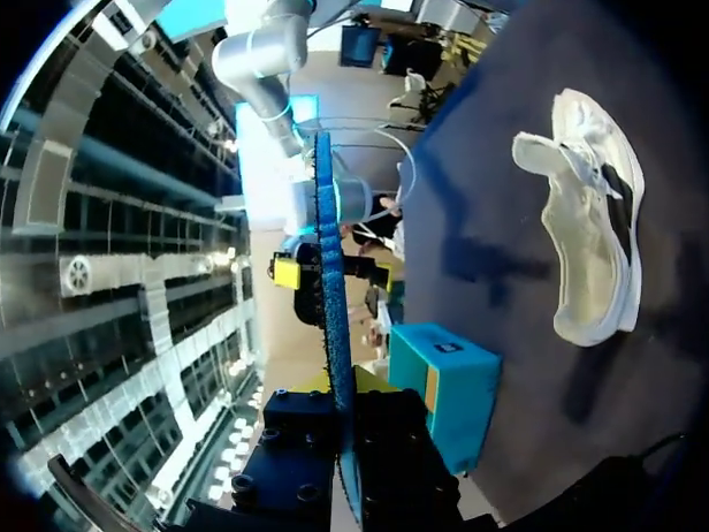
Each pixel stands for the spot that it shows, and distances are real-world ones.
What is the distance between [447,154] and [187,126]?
579.7 cm

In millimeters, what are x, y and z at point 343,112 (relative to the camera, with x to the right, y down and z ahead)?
(-98, -1511, 2049)

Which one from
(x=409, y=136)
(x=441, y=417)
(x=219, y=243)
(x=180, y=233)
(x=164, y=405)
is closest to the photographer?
(x=441, y=417)

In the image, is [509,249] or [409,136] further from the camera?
[409,136]

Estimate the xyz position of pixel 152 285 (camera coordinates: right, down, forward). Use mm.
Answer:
(-3696, 316, 3320)

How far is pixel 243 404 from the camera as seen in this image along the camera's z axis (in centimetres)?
525.3

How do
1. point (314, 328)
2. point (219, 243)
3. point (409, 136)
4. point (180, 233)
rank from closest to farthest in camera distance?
point (409, 136) → point (314, 328) → point (180, 233) → point (219, 243)

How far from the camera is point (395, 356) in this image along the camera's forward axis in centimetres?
72.1

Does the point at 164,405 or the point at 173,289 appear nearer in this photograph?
the point at 164,405

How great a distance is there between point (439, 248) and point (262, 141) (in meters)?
1.650

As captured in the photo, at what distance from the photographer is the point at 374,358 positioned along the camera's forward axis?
8.739 ft

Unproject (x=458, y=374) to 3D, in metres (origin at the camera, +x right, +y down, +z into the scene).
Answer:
(0.182, 0.187, 0.364)

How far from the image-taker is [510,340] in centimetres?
36.0

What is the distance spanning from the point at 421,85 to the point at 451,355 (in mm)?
2091

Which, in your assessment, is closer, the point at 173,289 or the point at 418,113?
the point at 418,113

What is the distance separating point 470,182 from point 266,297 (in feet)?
7.677

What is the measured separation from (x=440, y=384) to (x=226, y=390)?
6.693m

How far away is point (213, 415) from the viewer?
4372 millimetres

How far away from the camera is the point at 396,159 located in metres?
2.191

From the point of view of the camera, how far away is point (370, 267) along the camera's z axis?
0.949 ft

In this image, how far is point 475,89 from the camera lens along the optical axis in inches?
15.35

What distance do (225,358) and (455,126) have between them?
6.713 meters

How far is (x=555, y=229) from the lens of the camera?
0.172 m
